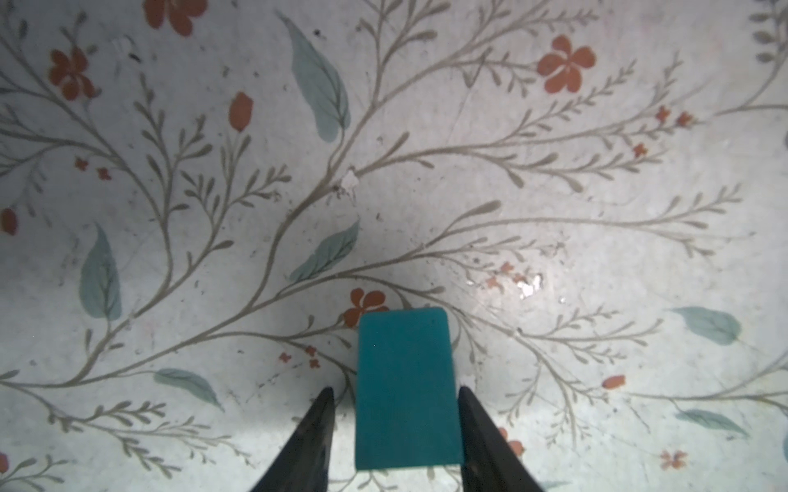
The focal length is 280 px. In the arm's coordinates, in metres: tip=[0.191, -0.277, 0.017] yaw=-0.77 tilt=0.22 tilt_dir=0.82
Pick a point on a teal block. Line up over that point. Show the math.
Teal block: pixel (406, 398)
Where the gripper would land: (392, 406)
Gap right in the image ≈ 0.004 m
Gap up in the image ≈ 0.013 m
Image right, in the arm's axes = (cos(yaw), sin(yaw)) = (cos(-0.77), sin(-0.77)) = (0.718, -0.696)
Image up, in the arm's axes = (-sin(yaw), cos(yaw)) = (0.696, 0.718)
Move = gap right · image right + gap up · image up = 0.004 · (0.718, -0.696) + 0.013 · (0.696, 0.718) = (0.012, 0.007) m
Target = tip + move = (0.191, -0.277) + (0.012, 0.007) = (0.203, -0.270) m
Length of the move = √(0.012² + 0.007²) = 0.014 m
Lined up already (within 0.02 m)? 0.014 < 0.02, so yes
